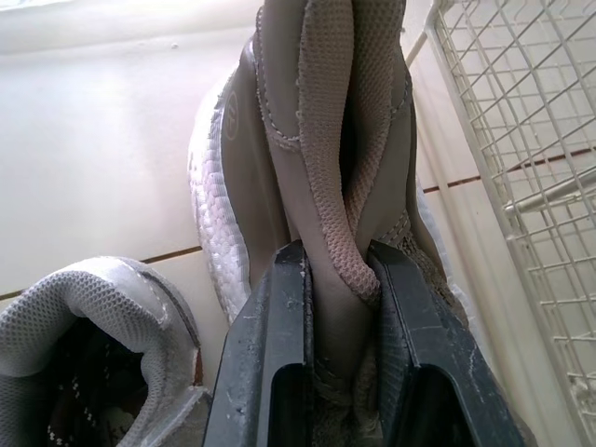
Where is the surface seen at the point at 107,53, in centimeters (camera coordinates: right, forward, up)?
(-9.3, 17.7, 8.4)

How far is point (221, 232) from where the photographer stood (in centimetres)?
11.5

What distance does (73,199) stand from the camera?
6.15 inches

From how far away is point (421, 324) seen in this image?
2.46 inches

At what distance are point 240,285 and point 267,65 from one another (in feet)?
0.22

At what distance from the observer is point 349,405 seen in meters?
0.08

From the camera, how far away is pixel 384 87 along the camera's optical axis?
0.228 feet

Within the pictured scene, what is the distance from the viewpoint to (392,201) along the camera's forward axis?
0.274ft

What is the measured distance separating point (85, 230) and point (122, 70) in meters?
0.08

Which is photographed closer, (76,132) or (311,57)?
(311,57)

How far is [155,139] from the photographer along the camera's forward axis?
16.9 centimetres

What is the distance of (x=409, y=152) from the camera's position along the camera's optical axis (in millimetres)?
81

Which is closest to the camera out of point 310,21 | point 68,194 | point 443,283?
point 310,21

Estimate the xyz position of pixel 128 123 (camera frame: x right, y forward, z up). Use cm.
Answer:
(-7.8, 16.9, 4.7)

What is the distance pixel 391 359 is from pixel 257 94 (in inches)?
2.33

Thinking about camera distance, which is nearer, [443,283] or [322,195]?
[322,195]

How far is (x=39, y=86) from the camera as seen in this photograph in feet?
0.55

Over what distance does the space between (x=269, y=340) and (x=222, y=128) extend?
70mm

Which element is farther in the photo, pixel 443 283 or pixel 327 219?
pixel 443 283

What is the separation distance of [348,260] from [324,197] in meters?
0.01

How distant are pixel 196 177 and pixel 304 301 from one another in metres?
0.07

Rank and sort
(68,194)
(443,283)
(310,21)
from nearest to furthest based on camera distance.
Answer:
1. (310,21)
2. (443,283)
3. (68,194)

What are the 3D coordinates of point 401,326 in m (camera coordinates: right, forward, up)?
(0.018, 0.062, -0.017)
